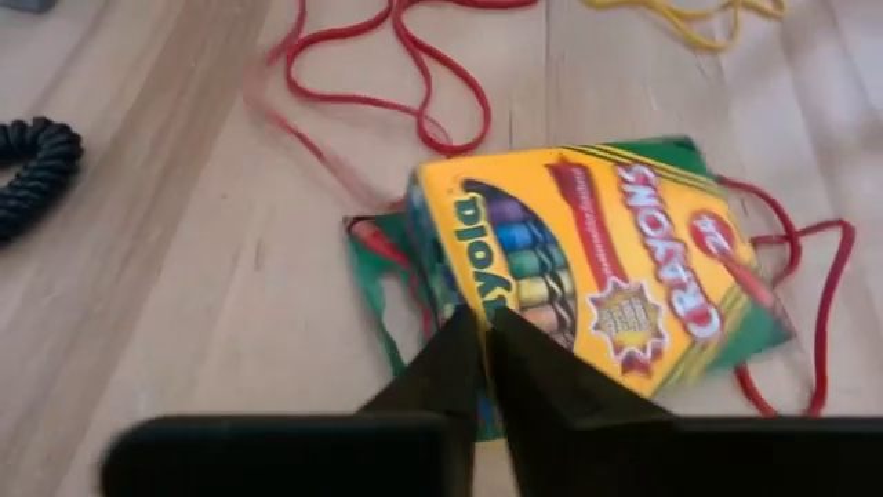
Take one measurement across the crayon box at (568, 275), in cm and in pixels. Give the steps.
Physical span ≈ 9.3 cm
Edge pixels: (430, 290), (754, 255)
Apparent span = sqrt((754 - 430)^2 + (290 - 255)^2) = 326 px
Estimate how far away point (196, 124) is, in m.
0.14
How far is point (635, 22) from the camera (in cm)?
20.7
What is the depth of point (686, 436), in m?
0.04
